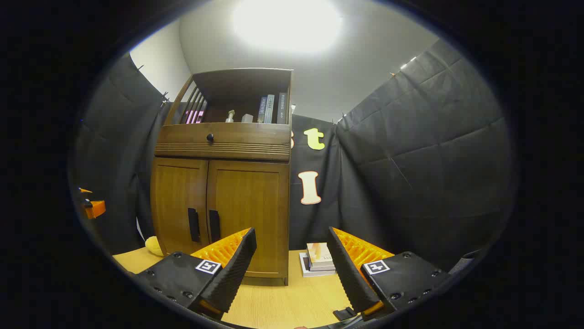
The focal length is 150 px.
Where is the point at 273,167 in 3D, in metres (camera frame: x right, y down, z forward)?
(-0.065, -0.001, 0.481)

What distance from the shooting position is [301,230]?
1093 millimetres

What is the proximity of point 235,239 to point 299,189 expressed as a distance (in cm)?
108.6

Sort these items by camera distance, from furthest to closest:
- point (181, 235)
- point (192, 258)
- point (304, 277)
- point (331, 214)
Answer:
point (331, 214), point (304, 277), point (181, 235), point (192, 258)

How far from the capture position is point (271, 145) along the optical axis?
492mm

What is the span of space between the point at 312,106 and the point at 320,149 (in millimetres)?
551

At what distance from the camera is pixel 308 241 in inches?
42.54

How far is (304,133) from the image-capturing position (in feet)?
4.404

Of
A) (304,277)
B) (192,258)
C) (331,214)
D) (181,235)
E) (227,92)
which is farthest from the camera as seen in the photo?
(331,214)

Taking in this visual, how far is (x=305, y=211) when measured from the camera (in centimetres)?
114.1

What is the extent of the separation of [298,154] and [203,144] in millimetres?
910

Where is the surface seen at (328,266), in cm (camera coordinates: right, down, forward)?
(18.1, 56.9, 57.4)

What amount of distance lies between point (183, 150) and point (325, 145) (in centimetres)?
118.7

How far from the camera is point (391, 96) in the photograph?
25.56 inches

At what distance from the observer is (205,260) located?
2.62 inches

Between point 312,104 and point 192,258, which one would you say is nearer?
point 192,258

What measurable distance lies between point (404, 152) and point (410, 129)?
148 mm

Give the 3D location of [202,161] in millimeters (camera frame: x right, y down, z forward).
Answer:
(-322, -27, 446)

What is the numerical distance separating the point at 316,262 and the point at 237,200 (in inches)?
20.29

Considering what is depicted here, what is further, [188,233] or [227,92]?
[227,92]

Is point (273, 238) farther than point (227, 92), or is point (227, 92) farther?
point (227, 92)

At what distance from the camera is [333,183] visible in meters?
1.233

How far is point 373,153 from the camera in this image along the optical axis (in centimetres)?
86.2
